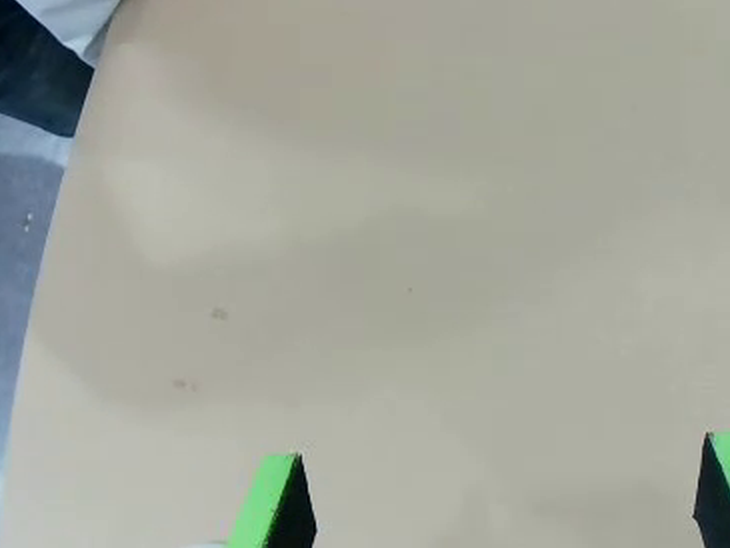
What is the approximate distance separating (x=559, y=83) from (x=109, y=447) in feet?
1.359

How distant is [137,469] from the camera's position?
1.662 feet

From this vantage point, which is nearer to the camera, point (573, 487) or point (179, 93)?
point (573, 487)

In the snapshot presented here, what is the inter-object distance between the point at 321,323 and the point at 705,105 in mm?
280

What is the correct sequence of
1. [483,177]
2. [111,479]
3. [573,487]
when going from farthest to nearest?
[111,479], [483,177], [573,487]

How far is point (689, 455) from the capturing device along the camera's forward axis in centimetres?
37.8

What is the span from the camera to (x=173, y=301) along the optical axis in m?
0.512

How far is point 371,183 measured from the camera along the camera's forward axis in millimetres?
469

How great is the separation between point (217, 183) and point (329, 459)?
8.24 inches

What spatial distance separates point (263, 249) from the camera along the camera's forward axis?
0.491 meters

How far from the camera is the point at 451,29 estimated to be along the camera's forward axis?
463 millimetres

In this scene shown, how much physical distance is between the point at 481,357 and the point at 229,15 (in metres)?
0.322

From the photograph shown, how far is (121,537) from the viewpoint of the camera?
50.5 centimetres

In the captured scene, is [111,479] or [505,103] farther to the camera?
[111,479]

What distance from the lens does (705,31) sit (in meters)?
0.402

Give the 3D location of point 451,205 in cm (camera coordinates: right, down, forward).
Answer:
(5.4, -4.3, 44.8)

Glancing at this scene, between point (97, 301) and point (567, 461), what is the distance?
1.191 ft

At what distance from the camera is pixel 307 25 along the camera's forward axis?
503mm

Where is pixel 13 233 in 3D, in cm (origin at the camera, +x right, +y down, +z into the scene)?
(-92.6, -9.4, 174.4)

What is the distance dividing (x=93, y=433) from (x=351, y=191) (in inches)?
10.79

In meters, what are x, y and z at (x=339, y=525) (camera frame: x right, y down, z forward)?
(-0.019, 0.162, 0.448)

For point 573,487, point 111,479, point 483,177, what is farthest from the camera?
point 111,479

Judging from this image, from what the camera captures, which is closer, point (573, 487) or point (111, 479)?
point (573, 487)
